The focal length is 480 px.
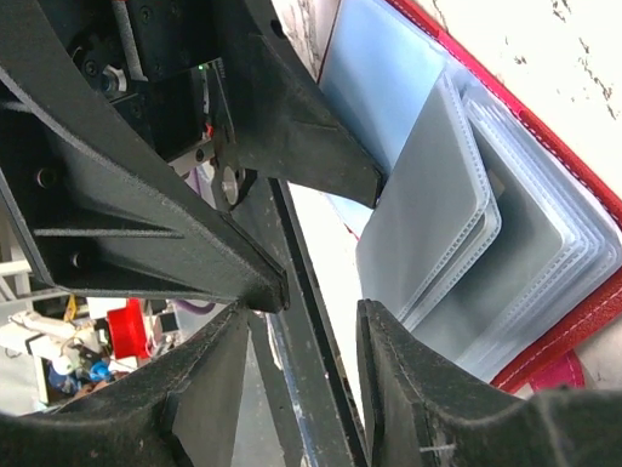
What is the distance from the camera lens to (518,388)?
0.491 ft

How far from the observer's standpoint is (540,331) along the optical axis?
0.130 meters

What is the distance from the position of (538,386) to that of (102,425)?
13.4cm

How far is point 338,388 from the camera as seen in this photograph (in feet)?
0.959

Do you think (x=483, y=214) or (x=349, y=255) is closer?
(x=483, y=214)

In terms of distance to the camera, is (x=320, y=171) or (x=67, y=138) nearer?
(x=67, y=138)

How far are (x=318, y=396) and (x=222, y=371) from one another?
220mm

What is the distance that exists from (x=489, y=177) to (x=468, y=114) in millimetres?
20

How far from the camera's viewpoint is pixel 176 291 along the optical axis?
153mm

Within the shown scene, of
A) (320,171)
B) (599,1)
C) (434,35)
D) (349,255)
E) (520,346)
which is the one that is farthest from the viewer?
(349,255)

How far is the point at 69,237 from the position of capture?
0.517 ft

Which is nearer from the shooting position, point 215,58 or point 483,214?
point 483,214

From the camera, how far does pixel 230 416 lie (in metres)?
0.114

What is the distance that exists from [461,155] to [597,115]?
0.113 feet

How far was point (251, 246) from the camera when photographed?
5.49 inches

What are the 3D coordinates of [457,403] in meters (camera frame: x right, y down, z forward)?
(0.021, 0.025, 0.068)

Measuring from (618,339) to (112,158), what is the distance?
0.142m

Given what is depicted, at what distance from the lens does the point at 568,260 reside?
0.110 meters

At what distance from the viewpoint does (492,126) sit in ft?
0.434

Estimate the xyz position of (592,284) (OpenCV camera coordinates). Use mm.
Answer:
(70, 13, 115)

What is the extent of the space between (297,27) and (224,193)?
166mm

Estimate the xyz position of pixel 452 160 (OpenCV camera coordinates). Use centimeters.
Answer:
(4.1, -2.1, 13.5)

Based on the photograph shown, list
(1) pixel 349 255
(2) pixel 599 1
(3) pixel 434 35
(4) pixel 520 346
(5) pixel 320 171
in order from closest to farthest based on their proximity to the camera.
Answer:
1. (2) pixel 599 1
2. (4) pixel 520 346
3. (3) pixel 434 35
4. (5) pixel 320 171
5. (1) pixel 349 255
